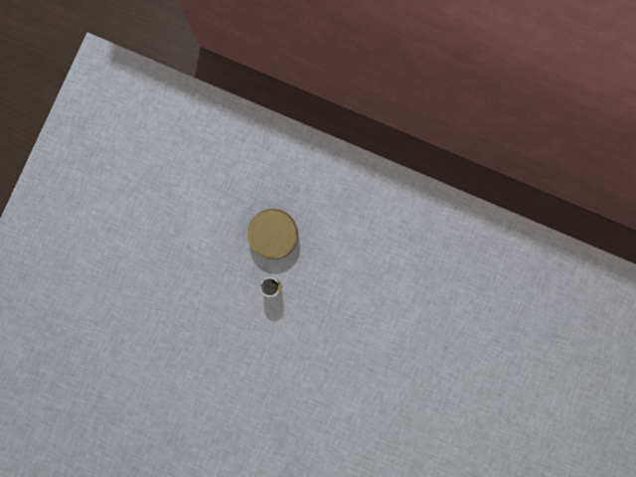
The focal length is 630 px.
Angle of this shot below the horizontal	86°
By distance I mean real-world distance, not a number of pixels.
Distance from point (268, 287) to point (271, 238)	89 millimetres
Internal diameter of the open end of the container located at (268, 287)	28 millimetres
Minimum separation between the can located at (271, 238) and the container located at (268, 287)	30 millimetres
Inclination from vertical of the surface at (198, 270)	90°
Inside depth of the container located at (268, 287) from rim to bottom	47 millimetres
